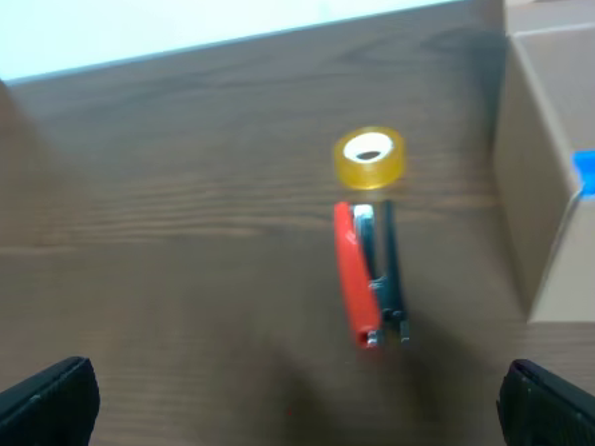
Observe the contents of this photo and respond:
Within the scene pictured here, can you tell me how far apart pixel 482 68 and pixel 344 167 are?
0.190 metres

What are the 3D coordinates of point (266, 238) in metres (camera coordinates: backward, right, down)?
(-0.319, -0.023, 0.011)

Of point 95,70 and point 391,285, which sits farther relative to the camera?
point 95,70

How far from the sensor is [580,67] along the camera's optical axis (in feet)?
0.864

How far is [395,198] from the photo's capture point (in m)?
0.320

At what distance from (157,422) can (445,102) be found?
339 mm

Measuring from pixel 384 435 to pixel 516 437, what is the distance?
140 mm

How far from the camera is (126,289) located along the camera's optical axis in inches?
12.29

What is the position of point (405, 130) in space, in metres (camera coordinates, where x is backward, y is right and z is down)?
(-0.372, 0.092, -0.079)

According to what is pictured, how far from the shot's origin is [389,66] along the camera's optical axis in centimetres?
44.9

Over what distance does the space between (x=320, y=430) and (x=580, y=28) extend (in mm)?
266

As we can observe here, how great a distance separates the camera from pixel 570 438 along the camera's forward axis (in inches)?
2.80

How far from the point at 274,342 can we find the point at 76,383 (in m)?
0.178

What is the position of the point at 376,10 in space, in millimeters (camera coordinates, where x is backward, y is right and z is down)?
(-539, 97, -264)

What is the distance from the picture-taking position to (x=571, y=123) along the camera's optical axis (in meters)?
0.292

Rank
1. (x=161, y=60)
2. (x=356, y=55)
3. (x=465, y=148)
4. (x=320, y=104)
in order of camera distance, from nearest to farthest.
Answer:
(x=465, y=148) → (x=320, y=104) → (x=356, y=55) → (x=161, y=60)

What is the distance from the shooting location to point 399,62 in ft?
1.480

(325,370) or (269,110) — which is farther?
(269,110)

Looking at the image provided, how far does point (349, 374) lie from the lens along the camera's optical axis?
237mm

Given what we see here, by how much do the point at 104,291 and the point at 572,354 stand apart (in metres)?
0.298

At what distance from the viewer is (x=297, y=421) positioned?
0.740 ft

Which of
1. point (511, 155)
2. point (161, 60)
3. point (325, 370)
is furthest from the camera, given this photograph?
point (161, 60)

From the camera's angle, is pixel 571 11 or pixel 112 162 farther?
pixel 112 162
